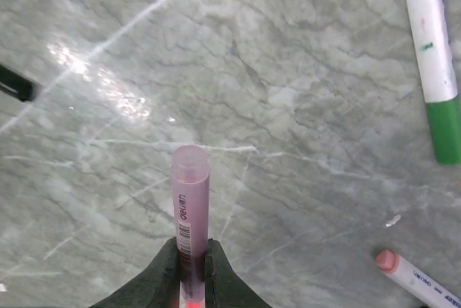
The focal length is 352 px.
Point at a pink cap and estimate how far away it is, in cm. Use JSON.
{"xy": [386, 260], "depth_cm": 18.5}
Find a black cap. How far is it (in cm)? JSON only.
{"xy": [2, 80], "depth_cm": 18.5}
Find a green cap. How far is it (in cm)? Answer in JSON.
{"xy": [447, 131], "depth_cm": 15.6}
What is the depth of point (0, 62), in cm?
19.1
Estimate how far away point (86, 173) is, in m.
0.206
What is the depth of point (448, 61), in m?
0.146
